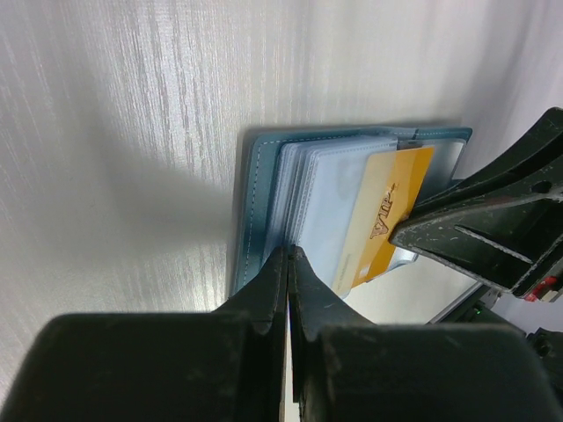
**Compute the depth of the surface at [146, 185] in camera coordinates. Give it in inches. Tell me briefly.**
The surface at [146, 185] lies at roughly 4.3 inches from the camera.

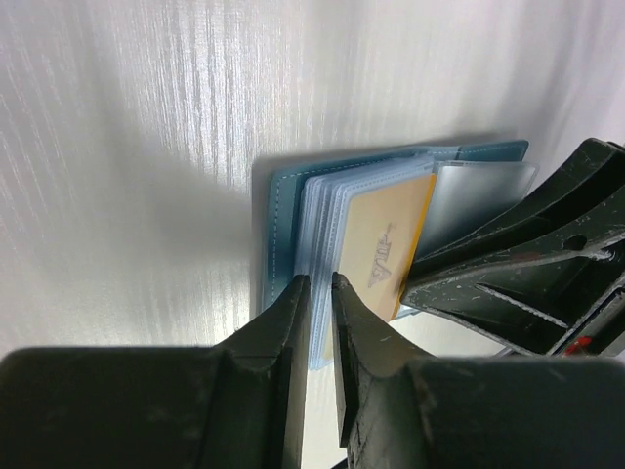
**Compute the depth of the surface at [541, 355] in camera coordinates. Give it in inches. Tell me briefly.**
The surface at [541, 355] lies at roughly 7.3 inches from the camera.

